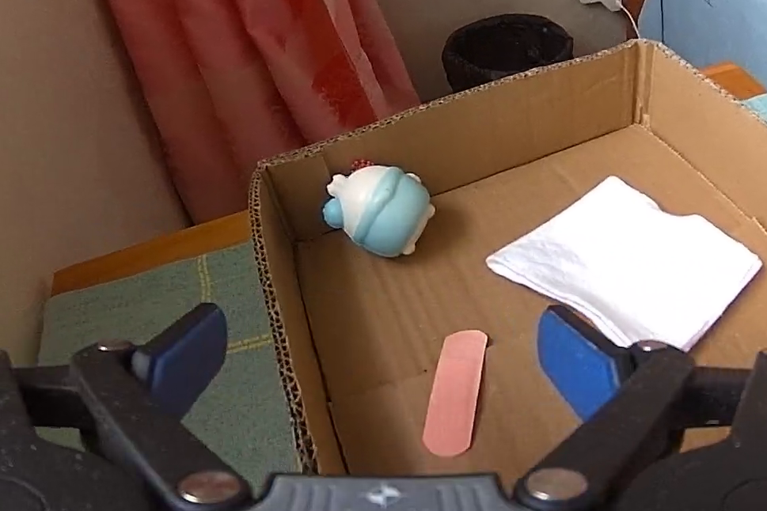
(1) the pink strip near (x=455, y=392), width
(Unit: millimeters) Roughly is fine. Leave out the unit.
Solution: 21
